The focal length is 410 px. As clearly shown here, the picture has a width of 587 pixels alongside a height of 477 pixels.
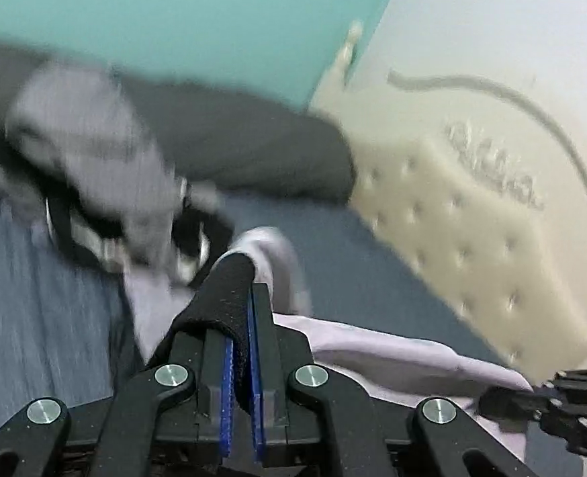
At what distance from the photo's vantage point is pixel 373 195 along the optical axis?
4.185 ft

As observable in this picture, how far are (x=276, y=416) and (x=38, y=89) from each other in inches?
25.98

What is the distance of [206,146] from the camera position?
1.00 m

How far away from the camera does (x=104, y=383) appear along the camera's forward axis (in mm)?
466

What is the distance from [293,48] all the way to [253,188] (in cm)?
57.6

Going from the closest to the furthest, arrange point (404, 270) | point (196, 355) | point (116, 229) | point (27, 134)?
1. point (196, 355)
2. point (27, 134)
3. point (116, 229)
4. point (404, 270)

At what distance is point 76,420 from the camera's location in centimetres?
7.2

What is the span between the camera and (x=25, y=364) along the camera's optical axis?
41.5 centimetres

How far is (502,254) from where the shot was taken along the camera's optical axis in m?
0.95

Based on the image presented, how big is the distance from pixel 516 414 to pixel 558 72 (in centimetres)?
95.9

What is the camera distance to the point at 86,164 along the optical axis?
0.56m

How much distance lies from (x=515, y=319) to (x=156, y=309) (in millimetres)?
831

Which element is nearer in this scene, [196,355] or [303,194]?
[196,355]

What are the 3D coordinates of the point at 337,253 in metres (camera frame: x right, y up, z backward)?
(0.115, -0.041, -1.078)

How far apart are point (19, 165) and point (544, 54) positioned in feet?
3.96

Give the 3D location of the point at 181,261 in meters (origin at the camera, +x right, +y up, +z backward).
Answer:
(-0.192, -0.043, -0.700)

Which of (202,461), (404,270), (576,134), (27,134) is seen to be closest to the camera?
(202,461)

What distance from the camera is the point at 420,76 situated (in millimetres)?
1161

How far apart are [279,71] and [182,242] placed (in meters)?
0.90

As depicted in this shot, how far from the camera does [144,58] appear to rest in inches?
42.73

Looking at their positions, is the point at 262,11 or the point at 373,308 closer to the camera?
the point at 373,308

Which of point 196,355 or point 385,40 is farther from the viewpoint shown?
point 385,40

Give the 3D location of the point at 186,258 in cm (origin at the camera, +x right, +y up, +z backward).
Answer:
(-18.7, -3.7, -71.1)
